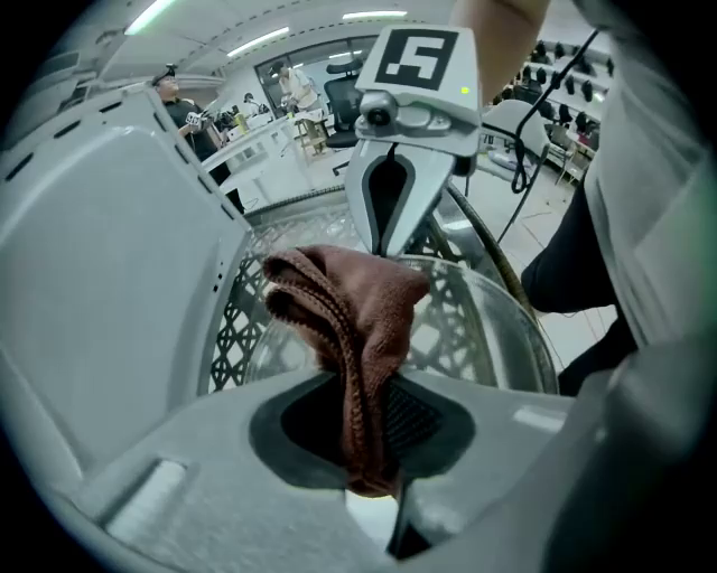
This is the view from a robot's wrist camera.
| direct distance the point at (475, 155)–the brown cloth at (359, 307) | 14.6 cm |
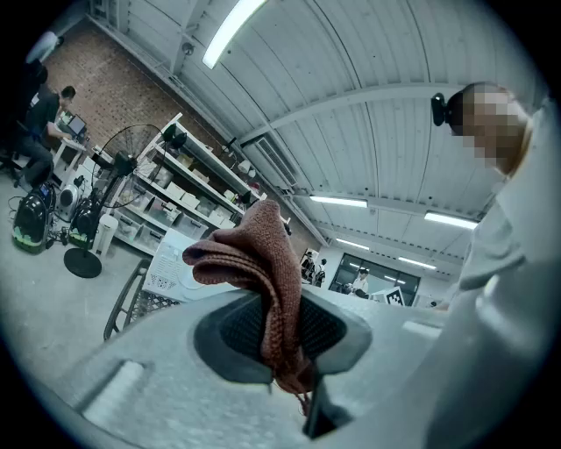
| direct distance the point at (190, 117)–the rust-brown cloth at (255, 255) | 307.1 cm |
